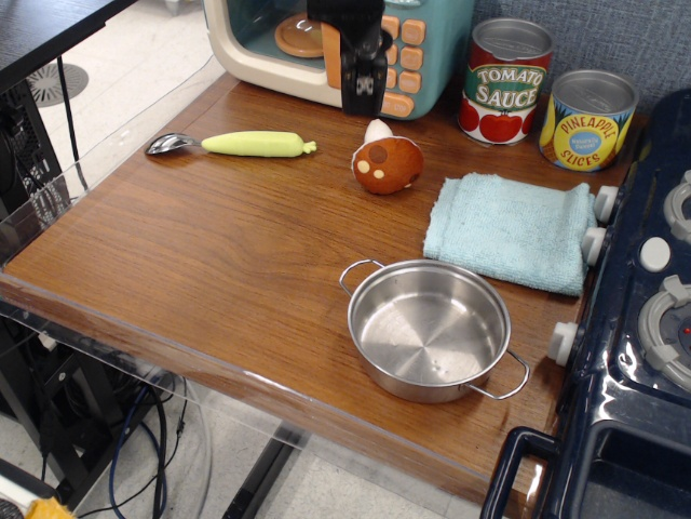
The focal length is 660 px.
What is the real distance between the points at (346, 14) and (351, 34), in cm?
1.7
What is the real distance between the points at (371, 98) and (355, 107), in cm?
1.3
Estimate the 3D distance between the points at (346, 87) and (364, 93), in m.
0.020
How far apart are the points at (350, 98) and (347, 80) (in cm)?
2.4
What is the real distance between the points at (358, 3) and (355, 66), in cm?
3.7
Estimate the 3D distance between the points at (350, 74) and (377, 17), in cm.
3.9
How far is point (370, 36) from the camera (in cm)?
39.7
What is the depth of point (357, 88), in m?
0.407
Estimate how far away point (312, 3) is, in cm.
39.9
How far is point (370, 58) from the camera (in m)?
0.388
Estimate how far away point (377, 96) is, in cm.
42.5
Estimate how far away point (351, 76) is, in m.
0.409
